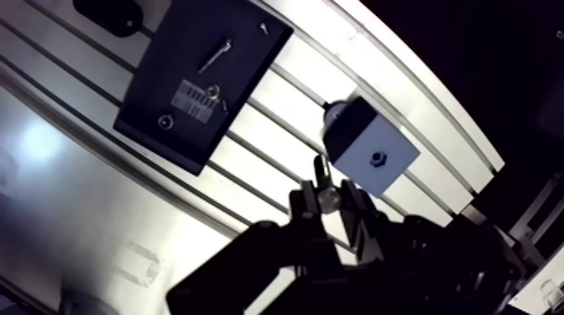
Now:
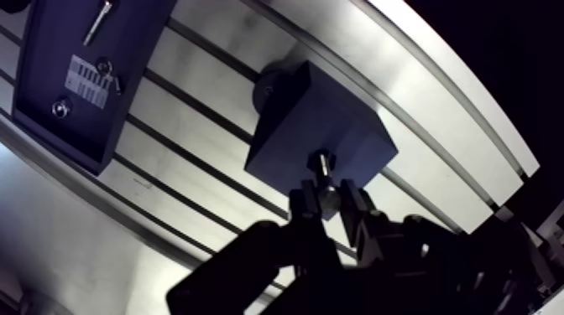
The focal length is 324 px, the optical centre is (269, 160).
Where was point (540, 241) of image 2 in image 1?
[512, 242]
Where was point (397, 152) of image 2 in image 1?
[418, 155]
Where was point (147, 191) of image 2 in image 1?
[229, 188]
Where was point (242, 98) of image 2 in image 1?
[315, 119]
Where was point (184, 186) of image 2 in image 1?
[261, 183]
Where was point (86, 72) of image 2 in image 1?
[195, 94]
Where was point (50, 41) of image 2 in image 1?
[161, 65]
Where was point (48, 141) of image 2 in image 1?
[151, 147]
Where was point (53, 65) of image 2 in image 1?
[161, 85]
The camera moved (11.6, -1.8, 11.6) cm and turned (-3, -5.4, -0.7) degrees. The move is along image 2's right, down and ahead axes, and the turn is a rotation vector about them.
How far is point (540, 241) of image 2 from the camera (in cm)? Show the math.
In image 1: (512, 242)
Lens distortion: too large to triangulate
Depth by eye ≈ 153.9 cm
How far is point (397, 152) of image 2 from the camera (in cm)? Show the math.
In image 1: (418, 155)
Lens distortion: too large to triangulate
Depth by eye ≈ 20.1 cm
